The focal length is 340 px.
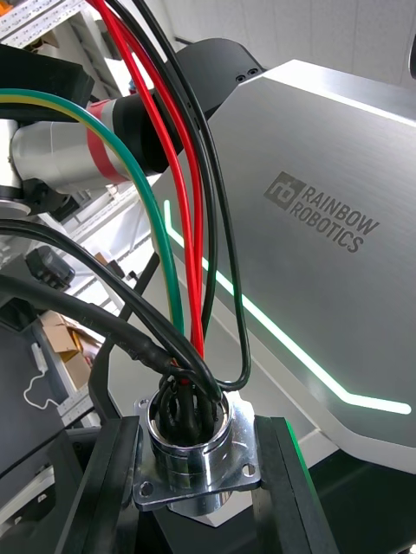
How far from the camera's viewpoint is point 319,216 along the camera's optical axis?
0.517ft

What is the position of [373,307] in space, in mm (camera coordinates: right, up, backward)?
(64, -12, -129)

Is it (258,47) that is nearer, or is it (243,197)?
(243,197)

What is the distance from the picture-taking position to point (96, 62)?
103.17 inches

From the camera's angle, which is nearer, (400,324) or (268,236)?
(400,324)

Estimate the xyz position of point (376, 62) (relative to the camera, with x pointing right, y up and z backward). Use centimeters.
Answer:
(139.9, 174.4, -274.2)

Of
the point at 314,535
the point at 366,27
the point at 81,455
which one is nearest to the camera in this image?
the point at 314,535

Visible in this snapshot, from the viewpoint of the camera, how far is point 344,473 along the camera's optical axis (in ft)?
0.45

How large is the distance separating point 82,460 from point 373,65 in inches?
136.96

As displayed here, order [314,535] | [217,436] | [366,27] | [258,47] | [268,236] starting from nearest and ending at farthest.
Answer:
1. [314,535]
2. [217,436]
3. [268,236]
4. [366,27]
5. [258,47]

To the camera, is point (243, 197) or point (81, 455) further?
point (81, 455)

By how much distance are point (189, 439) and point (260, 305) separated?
0.08 m

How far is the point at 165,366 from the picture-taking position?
9.4 cm

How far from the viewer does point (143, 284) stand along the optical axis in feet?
0.76

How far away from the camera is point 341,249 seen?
14.5 centimetres

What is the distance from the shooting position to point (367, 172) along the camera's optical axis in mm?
150

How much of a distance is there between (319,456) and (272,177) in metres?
0.14

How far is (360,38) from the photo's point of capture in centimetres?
270.1

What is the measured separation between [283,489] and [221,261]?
12.1cm

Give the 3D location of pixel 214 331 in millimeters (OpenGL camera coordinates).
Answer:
(5, -31, -189)

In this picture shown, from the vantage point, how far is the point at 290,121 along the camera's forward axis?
19.1 centimetres

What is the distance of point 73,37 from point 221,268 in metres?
3.04

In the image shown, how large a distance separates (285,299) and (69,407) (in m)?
3.04
